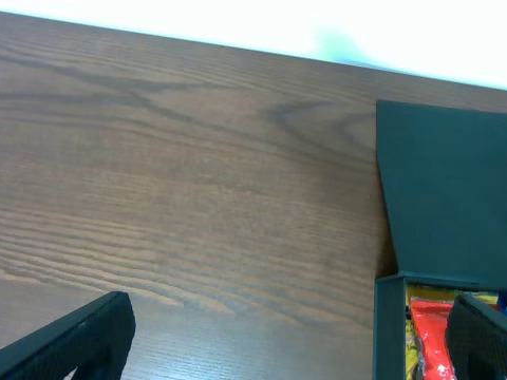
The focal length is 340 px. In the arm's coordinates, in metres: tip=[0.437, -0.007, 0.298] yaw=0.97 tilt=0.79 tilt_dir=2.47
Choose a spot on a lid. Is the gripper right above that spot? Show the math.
Lid: pixel (479, 233)
Where the gripper would land: (268, 309)
Gap right in the picture ≈ 0.225 m
Gap up in the picture ≈ 0.077 m
Picture right, in the arm's axes = (cos(yaw), sin(yaw)) = (cos(0.97), sin(0.97)) = (0.565, 0.825)
Picture up, in the arm's axes = (-sin(yaw), cos(yaw)) = (-0.825, 0.565)
Move = gap right × picture right + gap up × picture up = 0.225 × (0.565, 0.825) + 0.077 × (-0.825, 0.565) = (0.064, 0.229) m
Target = tip + move = (0.437, -0.007) + (0.064, 0.229) = (0.501, 0.222) m
Distance to move = √(0.064² + 0.229²) = 0.238 m
Lined up (within 0.02 m)? 0.238 ≥ 0.02, so no
